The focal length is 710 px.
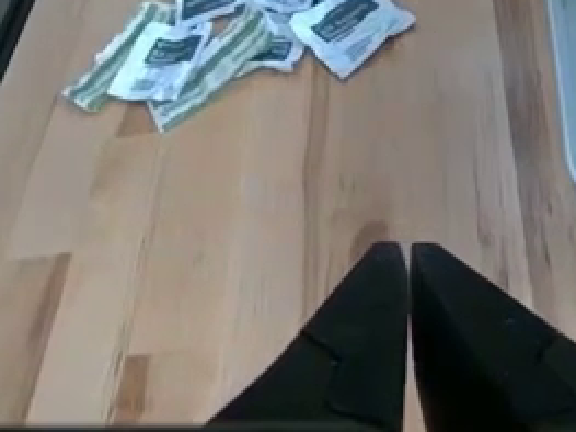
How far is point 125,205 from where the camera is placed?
1.218 feet

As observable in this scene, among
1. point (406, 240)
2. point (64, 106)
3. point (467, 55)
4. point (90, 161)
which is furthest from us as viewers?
point (64, 106)

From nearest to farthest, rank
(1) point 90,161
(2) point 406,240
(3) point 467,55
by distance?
(2) point 406,240 < (3) point 467,55 < (1) point 90,161

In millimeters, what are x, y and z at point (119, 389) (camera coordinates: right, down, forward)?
(-71, 73, 316)

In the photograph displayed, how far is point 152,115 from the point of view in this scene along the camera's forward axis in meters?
0.399

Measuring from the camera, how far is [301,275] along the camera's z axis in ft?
1.026

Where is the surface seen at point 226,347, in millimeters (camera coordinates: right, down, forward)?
(-25, 54, 308)

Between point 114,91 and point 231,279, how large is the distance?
156 mm

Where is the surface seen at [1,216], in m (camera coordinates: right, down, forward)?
(-0.154, -0.001, 0.399)

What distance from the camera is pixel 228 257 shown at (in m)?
0.331

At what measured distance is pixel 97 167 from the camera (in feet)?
1.286

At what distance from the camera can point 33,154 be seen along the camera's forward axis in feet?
1.368

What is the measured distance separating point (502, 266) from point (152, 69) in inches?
9.28

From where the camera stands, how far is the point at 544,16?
33.6 cm

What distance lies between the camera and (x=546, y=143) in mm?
301

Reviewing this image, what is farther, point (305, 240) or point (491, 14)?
point (491, 14)

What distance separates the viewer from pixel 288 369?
0.069 m

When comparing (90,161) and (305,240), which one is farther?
(90,161)

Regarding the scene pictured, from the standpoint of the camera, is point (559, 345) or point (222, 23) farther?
point (222, 23)

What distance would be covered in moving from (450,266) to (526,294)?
0.192 m

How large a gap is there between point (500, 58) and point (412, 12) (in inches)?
2.39

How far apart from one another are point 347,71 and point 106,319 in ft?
0.547

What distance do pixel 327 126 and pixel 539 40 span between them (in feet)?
0.367
